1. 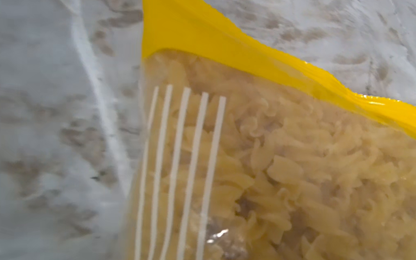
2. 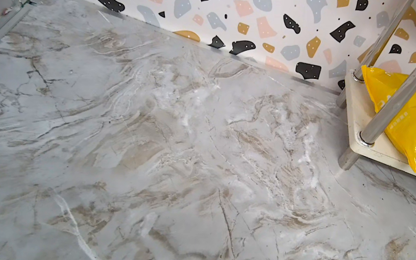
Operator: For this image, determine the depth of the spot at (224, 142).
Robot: 42.6cm
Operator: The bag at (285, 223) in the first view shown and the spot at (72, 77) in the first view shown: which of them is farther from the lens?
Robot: the spot at (72, 77) in the first view shown
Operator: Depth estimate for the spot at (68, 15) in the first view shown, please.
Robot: 14.6cm
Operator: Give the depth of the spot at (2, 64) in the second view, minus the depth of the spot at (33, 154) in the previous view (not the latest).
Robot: 32.5cm
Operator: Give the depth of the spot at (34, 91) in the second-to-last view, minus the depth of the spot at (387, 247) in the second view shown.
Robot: -21.3cm
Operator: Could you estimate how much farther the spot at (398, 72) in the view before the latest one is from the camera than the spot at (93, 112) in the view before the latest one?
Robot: 3.9cm
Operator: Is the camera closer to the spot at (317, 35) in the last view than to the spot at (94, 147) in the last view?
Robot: no
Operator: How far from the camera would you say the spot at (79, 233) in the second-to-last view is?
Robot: 11.4cm
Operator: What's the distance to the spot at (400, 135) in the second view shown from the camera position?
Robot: 37.1cm
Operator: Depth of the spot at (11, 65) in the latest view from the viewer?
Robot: 44.9cm
